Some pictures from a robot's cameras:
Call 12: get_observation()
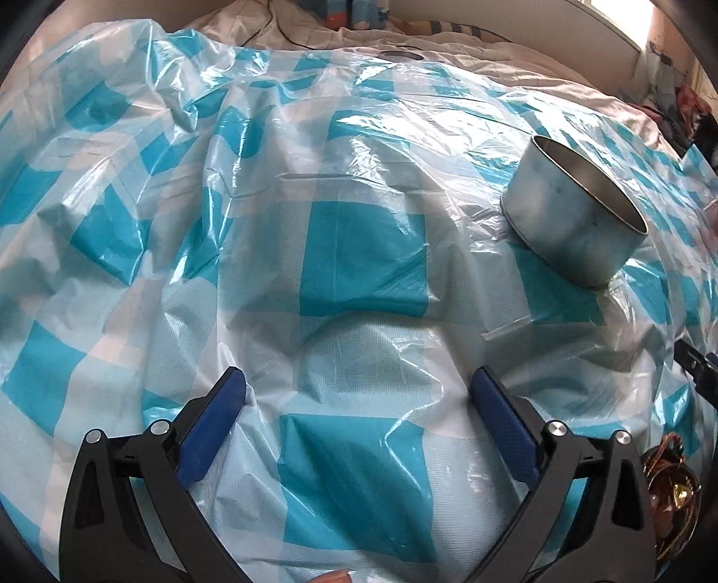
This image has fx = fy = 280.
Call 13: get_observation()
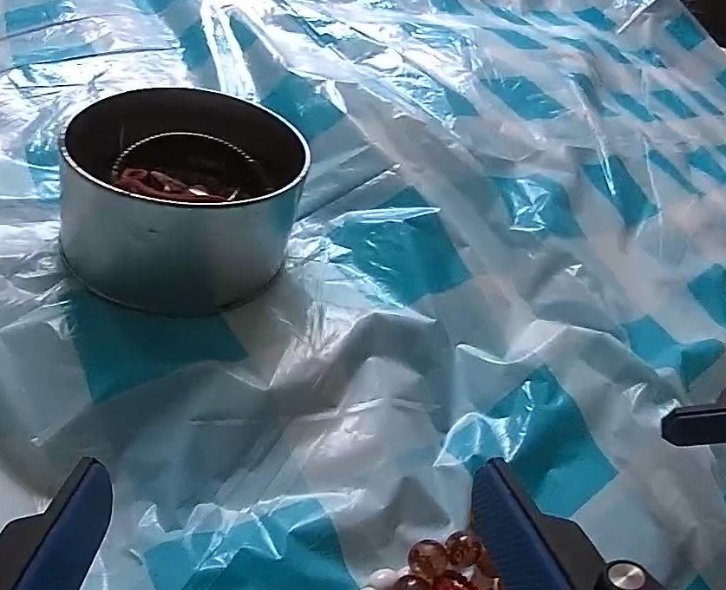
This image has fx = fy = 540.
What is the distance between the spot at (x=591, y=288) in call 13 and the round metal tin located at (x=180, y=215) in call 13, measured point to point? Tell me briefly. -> Straight line: 0.190 meters.
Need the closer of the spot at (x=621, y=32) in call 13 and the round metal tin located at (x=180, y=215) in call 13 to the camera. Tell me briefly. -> Should be the round metal tin located at (x=180, y=215) in call 13.
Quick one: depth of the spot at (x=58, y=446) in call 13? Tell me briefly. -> About 0.142 meters from the camera.
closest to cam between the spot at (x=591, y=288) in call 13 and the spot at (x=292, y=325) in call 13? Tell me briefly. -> Pretty sure it's the spot at (x=292, y=325) in call 13.
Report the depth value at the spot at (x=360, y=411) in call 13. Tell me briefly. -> Estimated at 0.181 meters.
